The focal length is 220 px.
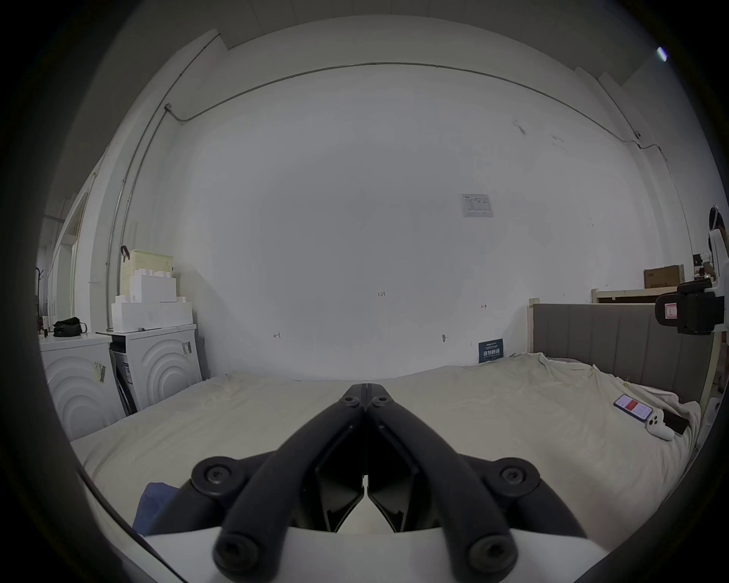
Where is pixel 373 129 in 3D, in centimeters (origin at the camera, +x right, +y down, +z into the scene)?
(6.1, -113.8, 123.3)

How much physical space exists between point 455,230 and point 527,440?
111.7cm

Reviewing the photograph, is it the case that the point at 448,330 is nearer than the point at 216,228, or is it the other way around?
the point at 448,330

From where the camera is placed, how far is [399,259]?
119.1 cm

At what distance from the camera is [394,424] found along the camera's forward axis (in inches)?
2.82

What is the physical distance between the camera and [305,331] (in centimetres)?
120.0

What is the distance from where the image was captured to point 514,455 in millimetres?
346

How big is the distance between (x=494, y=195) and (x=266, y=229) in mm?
1514

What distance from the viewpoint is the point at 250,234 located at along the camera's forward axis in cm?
124.8

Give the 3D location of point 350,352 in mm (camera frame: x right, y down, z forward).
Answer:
(-82, 342, 1178)

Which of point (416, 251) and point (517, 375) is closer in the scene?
point (517, 375)

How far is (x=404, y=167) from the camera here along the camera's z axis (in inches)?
47.67

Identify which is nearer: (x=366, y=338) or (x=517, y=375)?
(x=517, y=375)

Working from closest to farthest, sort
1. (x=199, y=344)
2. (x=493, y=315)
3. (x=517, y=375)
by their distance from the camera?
(x=517, y=375) < (x=493, y=315) < (x=199, y=344)

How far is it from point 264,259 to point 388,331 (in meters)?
0.870

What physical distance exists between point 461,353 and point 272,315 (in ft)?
3.752

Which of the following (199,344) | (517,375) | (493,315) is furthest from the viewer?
(199,344)

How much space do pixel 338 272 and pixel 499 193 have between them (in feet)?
3.923

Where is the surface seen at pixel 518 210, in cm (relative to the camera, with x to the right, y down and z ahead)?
(104.6, -55.5, 116.0)

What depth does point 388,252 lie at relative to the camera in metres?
1.196

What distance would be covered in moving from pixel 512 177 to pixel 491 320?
1044 millimetres

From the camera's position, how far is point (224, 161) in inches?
51.05

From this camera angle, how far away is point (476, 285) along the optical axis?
1160 mm
